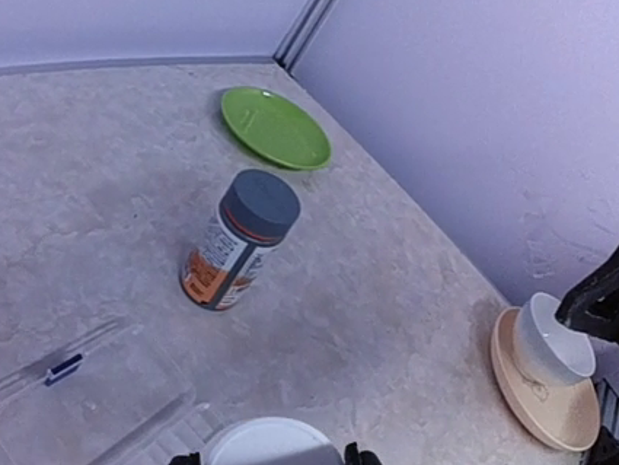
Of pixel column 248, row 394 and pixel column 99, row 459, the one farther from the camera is pixel column 248, row 394.
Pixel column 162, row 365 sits 34.1 cm from the camera.
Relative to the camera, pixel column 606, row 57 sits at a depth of 58.2 cm.
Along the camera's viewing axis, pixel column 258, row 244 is 34.6 cm out.
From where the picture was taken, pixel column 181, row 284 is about 39.8 cm away.
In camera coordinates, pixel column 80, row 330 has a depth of 32.3 cm.
